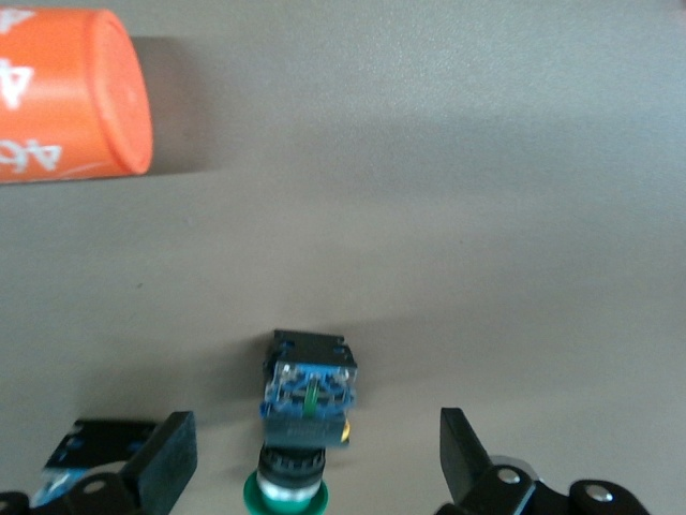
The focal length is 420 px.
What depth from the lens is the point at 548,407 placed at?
0.229 meters

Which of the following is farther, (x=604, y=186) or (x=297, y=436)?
(x=604, y=186)

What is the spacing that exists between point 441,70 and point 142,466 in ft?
0.554

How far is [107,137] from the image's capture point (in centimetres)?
11.2

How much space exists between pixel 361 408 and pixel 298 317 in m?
0.060

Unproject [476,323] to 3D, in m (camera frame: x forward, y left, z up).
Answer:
(0.202, -0.063, -0.030)

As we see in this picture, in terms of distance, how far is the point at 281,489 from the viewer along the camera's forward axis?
0.176 m

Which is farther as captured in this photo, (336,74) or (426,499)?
(426,499)

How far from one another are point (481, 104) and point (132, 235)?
148 mm

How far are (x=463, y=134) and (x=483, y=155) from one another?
0.013m

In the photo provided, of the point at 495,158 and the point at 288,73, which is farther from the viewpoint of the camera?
the point at 495,158

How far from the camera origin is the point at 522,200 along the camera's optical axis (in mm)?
187

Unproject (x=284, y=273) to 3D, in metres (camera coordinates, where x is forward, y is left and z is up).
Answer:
(0.175, 0.026, -0.004)

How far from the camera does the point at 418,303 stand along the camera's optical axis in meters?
0.192

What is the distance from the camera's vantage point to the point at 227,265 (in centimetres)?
16.9

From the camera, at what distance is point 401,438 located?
0.215 meters

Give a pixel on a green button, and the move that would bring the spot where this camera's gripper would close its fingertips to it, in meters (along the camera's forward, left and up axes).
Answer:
(304, 407), offset (0.003, 0.006, 0.004)

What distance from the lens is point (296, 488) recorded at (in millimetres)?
177
